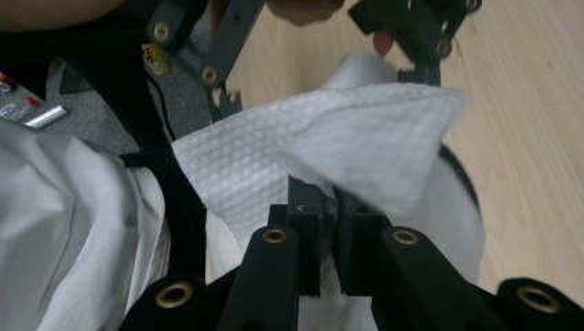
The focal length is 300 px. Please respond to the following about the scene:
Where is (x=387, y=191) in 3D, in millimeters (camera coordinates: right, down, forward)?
(30, 8, 93)

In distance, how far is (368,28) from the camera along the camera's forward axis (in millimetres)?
139

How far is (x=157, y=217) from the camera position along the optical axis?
0.334 m

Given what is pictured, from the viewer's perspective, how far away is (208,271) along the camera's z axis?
0.241 metres

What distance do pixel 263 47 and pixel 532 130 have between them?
0.275m

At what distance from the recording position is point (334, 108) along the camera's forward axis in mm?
102

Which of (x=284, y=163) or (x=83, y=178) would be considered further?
(x=83, y=178)

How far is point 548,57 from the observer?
0.299 meters

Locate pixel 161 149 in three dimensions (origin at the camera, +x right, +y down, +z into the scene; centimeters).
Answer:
(-24.1, -3.1, 55.6)

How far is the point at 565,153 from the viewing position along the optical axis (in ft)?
0.844

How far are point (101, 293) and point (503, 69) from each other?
16.99 inches

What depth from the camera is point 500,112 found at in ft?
0.912

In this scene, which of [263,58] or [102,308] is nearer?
[102,308]

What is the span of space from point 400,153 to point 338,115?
0.91 inches

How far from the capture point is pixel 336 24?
0.337 metres

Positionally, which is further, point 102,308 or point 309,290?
point 102,308

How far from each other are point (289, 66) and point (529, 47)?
24.8 cm

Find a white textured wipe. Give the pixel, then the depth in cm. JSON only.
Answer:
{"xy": [310, 145], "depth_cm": 9.8}
